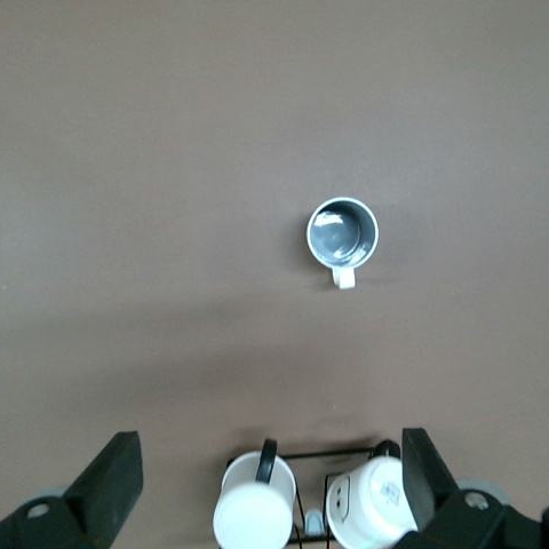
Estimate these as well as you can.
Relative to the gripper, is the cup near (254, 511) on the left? Yep.
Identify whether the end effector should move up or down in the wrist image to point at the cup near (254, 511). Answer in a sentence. Aiming the end effector at the cup near (254, 511) requires, in the camera image, a move down.
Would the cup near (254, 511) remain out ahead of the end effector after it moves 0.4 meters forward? Nope.
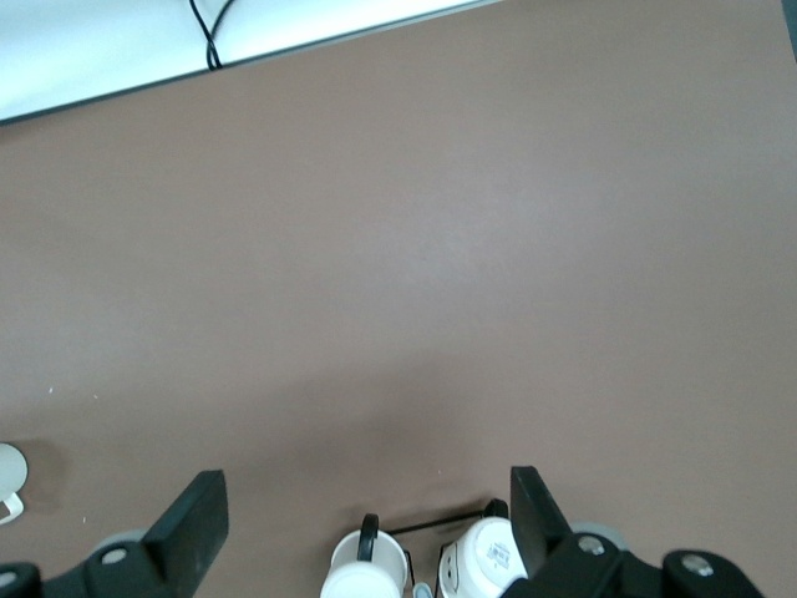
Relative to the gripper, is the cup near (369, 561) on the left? Yep.
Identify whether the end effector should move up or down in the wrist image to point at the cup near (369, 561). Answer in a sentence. Aiming the end effector at the cup near (369, 561) requires, in the camera image, a move down.
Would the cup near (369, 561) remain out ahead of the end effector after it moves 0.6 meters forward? Nope.
